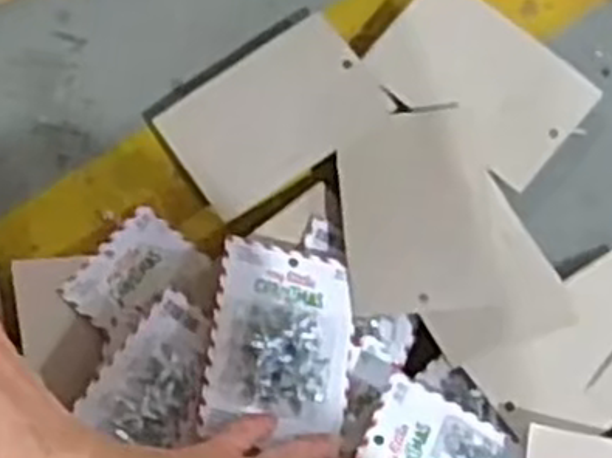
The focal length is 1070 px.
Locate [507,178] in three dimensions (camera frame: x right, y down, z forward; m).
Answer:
(0.121, -0.029, 0.666)

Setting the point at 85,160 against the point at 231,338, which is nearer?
the point at 231,338

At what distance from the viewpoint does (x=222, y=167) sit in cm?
66.4

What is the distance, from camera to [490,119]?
0.668m

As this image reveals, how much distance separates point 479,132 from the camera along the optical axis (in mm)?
666

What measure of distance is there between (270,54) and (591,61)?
203 mm

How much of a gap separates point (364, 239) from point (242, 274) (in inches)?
3.14

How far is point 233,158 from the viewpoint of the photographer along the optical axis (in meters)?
0.665

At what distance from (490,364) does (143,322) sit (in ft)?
0.668

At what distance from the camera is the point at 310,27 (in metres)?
0.695

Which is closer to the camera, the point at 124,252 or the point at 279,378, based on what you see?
the point at 279,378

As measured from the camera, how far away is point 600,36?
0.712m

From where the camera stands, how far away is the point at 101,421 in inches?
22.45

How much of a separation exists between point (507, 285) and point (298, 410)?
0.495ft

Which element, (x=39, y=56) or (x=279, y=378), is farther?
(x=39, y=56)

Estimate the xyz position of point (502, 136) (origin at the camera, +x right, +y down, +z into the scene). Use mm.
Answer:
(118, -55, 668)

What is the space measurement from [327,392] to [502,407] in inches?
4.04

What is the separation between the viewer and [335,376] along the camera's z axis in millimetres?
598

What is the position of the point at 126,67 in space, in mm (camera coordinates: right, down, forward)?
(-115, -103, 686)

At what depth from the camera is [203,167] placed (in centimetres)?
66.3

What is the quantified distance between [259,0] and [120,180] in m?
0.147
